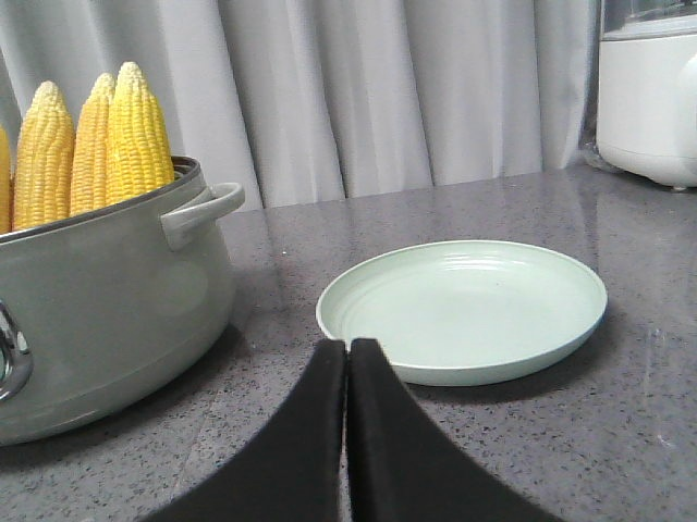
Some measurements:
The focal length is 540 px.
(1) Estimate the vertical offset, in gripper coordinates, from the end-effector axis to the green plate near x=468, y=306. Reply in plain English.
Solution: The gripper's vertical error to the green plate near x=468, y=306, expressed in its own frame, is 11.9 cm down.
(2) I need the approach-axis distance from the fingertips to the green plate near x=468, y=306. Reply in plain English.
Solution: The fingertips would come level with the green plate near x=468, y=306 after a forward move of 26.1 cm.
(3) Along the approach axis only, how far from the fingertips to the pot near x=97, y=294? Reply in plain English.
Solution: Ignoring sideways offset, the pot near x=97, y=294 is ahead of the fingertips along the gripper's pointing direction by 17.6 cm.
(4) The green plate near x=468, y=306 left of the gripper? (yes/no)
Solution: No.
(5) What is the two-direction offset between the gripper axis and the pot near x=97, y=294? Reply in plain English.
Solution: Aligning the claw with the pot near x=97, y=294 in the end effector's frame takes 14.1 cm left and 6.6 cm down.
